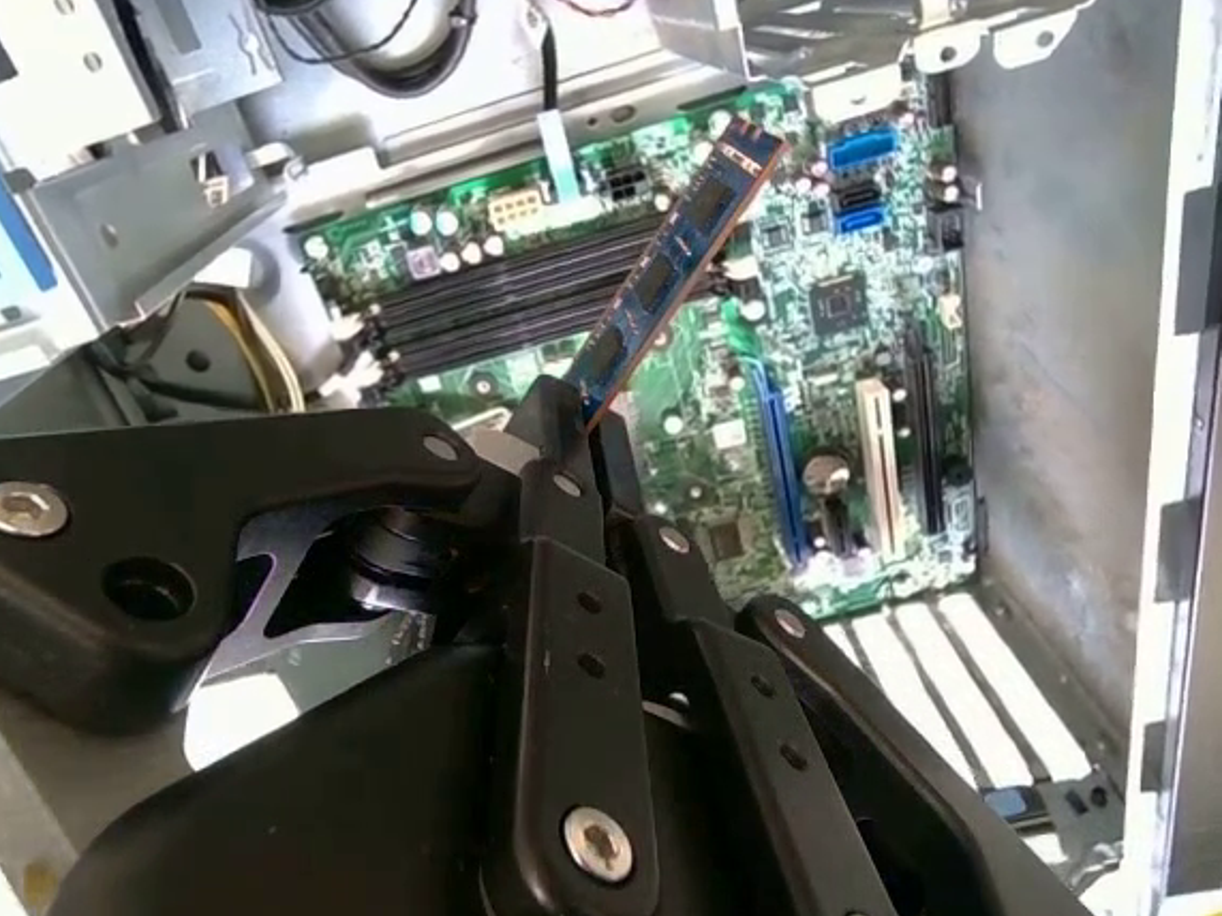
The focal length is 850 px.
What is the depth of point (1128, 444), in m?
0.255
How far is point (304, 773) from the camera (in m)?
0.065
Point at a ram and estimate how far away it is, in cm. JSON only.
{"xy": [679, 266], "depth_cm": 14.6}
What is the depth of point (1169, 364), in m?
0.187
